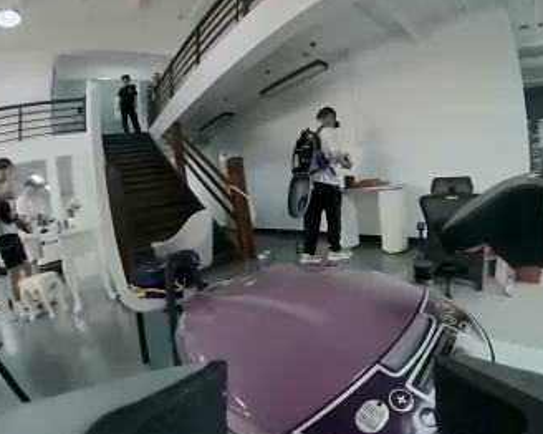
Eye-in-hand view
Query: I'm checking: pixel column 149, row 158 further than 2m from the camera?
Result: Yes.
Query: Depth to pixel column 363, row 27, please.
Result: 2.33m.
Query: What depth does the camera see pixel column 260, row 406 at?
Result: 0.13m.
Query: Estimate depth: pixel column 164, row 133.
Result: 4.84m.
Query: I'd like the distance from the camera to pixel column 230, row 338.
Result: 0.19m.
Query: What distance separates pixel column 393, row 431 from the camera?
Result: 0.10m.
